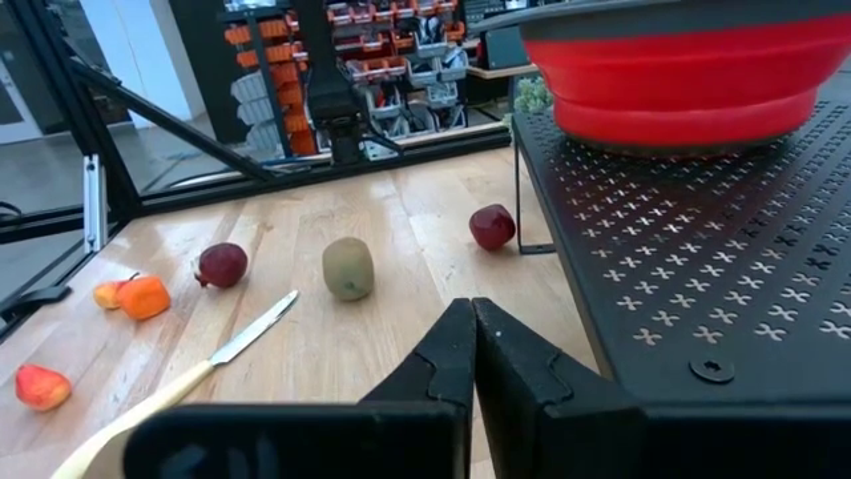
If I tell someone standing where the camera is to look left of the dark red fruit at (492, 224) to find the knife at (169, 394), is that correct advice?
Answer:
yes
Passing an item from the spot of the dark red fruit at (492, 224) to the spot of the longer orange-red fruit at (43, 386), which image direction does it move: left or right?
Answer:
left
